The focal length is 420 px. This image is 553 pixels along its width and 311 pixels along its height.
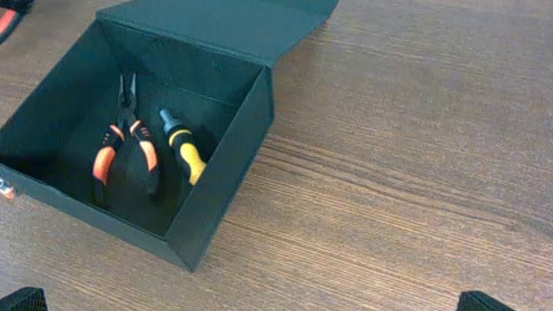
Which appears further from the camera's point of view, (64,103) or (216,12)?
(216,12)

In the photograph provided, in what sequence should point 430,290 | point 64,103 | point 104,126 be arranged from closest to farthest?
point 430,290
point 64,103
point 104,126

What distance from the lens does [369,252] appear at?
0.372 metres

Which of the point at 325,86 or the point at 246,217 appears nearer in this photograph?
the point at 246,217

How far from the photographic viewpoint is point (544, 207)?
387 millimetres

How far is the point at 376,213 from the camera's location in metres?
0.390

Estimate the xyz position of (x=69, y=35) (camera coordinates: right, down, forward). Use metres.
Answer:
(-0.269, -0.156, 0.528)

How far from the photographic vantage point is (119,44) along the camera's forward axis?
441 millimetres

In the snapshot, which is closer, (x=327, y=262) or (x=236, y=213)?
(x=327, y=262)

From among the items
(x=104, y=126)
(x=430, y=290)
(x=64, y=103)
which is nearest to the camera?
(x=430, y=290)

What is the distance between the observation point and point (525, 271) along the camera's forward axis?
0.359m

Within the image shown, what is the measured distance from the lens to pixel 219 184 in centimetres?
35.7

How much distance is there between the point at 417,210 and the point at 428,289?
0.071 m

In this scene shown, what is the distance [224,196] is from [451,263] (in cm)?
20.4

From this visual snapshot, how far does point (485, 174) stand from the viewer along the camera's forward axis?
1.332ft

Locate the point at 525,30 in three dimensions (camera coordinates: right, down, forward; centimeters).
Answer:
(28.3, -14.3, 49.6)

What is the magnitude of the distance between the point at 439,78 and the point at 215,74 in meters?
0.242

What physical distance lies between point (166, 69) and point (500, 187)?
0.351 meters

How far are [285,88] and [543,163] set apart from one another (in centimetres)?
26.1

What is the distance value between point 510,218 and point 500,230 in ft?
0.052

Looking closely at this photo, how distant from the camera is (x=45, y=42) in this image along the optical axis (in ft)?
1.720

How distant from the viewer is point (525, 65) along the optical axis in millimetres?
469

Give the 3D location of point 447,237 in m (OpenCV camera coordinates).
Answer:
(0.149, 0.072, 0.376)
